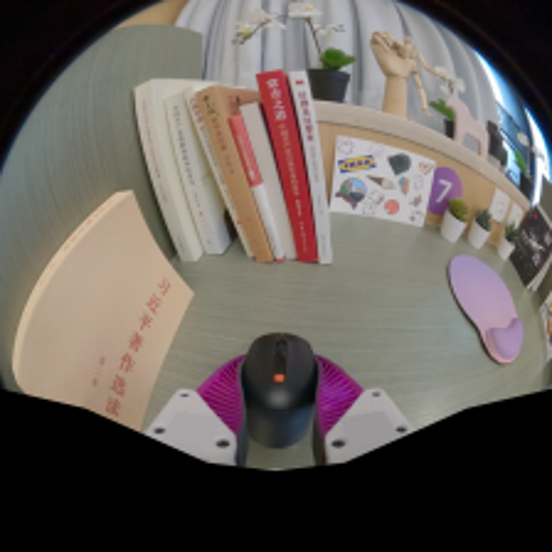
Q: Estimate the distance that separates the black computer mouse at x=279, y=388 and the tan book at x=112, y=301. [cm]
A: About 15.5cm, straight-line.
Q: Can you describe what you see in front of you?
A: I see a black computer mouse between my gripper's fingers above a grey-green desk with upright books, small potted plants, a sticker sheet and a purple mouse pad.
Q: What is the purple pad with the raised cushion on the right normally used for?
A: It is normally used as a surface for moving a computer mouse while supporting the wrist.
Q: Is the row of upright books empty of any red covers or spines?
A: No, there are red spines among the upright books.
